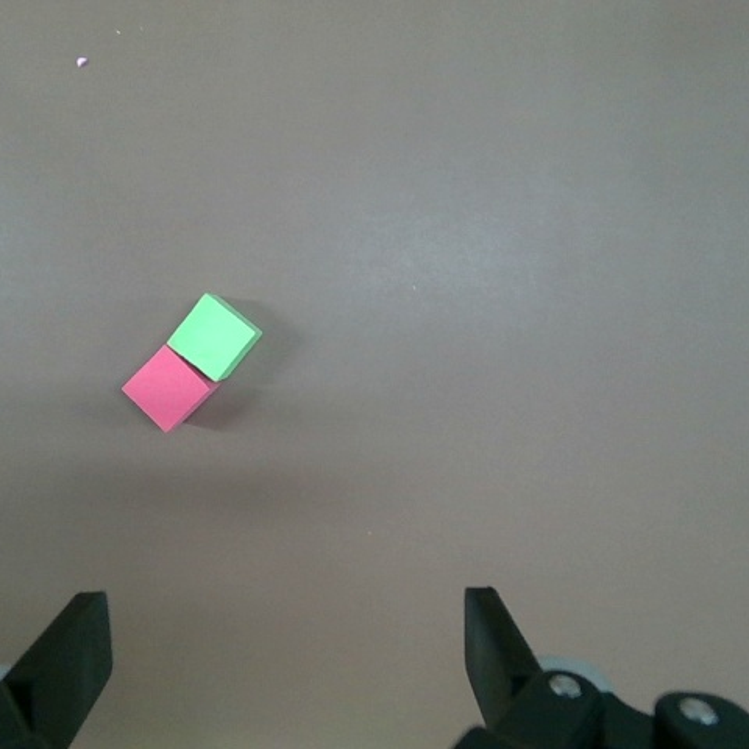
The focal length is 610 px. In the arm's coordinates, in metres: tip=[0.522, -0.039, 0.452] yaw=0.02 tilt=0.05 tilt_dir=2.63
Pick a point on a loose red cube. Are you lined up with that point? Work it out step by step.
Loose red cube: at (169, 389)
Where the gripper would land: (331, 394)
Offset right in the image ≈ -0.148 m
Offset up in the image ≈ 0.014 m
Image right, in the arm's axes = (cos(yaw), sin(yaw)) = (cos(0.02), sin(0.02)) = (1.000, 0.020)
Image up, in the arm's axes = (-sin(yaw), cos(yaw)) = (-0.020, 1.000)
Move = offset right · image right + offset up · image up = -0.148 · (1.000, 0.020) + 0.014 · (-0.020, 1.000) = (-0.148, 0.011) m
Target = tip + move = (0.522, -0.039) + (-0.148, 0.011) = (0.374, -0.028) m
Distance to move = √((-0.148)² + 0.011²) = 0.148 m
Lined up (within 0.02 m)? 0.148 ≥ 0.02, so no
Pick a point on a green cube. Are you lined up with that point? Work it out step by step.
Green cube: at (216, 336)
Where the gripper would land: (331, 394)
Offset right in the image ≈ -0.103 m
Offset up in the image ≈ 0.062 m
Image right, in the arm's axes = (cos(yaw), sin(yaw)) = (cos(0.02), sin(0.02)) = (1.000, 0.020)
Image up, in the arm's axes = (-sin(yaw), cos(yaw)) = (-0.020, 1.000)
Move = offset right · image right + offset up · image up = -0.103 · (1.000, 0.020) + 0.062 · (-0.020, 1.000) = (-0.104, 0.060) m
Target = tip + move = (0.522, -0.039) + (-0.104, 0.060) = (0.418, 0.021) m
Distance to move = √((-0.104)² + 0.060²) = 0.120 m
Lined up (within 0.02 m)? 0.120 ≥ 0.02, so no
